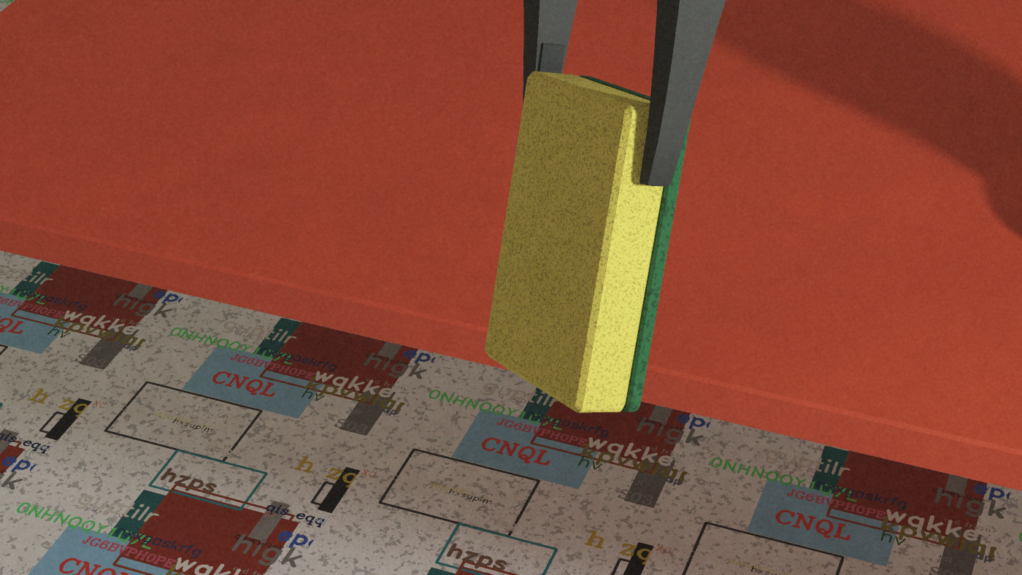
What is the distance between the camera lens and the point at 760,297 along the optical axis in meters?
1.12

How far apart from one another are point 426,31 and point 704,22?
2.445 ft

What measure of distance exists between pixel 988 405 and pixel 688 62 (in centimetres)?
45.1

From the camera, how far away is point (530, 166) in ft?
2.36

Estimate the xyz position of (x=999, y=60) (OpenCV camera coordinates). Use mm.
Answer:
(344, -160, 1352)

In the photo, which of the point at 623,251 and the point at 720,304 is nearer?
the point at 623,251

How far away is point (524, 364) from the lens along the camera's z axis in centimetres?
72.1

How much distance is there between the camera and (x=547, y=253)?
2.323 ft

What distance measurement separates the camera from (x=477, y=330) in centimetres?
109.3

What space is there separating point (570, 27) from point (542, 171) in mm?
63

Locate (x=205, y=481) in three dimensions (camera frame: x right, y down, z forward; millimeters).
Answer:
(-324, 207, 2039)

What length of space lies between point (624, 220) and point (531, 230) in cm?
5.4

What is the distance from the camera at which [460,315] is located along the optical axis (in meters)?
1.10

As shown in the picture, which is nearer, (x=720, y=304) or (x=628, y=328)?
(x=628, y=328)

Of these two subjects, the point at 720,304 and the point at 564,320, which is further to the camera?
the point at 720,304

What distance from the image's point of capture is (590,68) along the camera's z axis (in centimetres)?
133.9

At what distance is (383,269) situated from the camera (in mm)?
1138

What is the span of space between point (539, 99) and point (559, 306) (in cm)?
7.9

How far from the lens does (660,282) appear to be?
69.0 centimetres

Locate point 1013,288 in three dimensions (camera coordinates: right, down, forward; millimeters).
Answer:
(295, 1, 1126)
